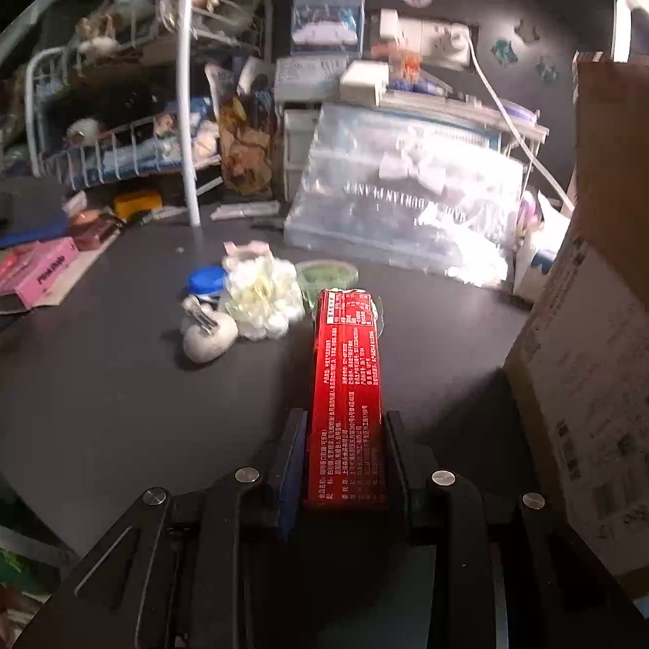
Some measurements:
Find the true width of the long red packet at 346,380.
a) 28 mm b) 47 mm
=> a
